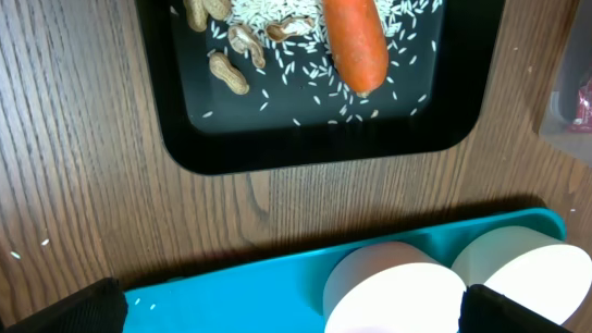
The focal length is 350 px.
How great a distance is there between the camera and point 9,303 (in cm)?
25.3

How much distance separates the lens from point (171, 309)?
0.281 meters

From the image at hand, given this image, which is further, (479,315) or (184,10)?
(184,10)

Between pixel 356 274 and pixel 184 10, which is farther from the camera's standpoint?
pixel 356 274

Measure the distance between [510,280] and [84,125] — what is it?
330 millimetres

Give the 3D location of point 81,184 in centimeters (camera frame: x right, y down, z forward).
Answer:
(-13.9, 1.2, 22.6)

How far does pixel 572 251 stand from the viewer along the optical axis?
280 mm

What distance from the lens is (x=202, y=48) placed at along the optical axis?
0.665 ft

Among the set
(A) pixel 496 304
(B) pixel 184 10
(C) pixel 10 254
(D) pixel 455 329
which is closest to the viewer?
(A) pixel 496 304

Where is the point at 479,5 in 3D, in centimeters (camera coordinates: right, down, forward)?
(10.4, -9.1, 20.2)

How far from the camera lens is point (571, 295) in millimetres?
305

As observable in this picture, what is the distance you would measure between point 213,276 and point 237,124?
0.124 metres

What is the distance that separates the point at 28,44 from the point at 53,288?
173 mm

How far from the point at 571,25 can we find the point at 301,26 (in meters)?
0.194

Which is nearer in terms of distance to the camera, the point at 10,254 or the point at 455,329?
the point at 10,254

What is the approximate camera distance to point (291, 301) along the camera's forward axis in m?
0.304

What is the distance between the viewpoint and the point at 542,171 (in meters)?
0.302

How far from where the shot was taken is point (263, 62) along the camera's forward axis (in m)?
0.211

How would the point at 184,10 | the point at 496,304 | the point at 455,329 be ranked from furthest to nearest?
the point at 455,329 → the point at 184,10 → the point at 496,304

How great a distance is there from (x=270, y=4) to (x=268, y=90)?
1.93 inches

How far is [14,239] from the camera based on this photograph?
0.233 metres

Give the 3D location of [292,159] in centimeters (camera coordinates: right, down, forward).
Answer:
(-0.2, -0.4, 21.2)

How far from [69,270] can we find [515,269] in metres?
0.340
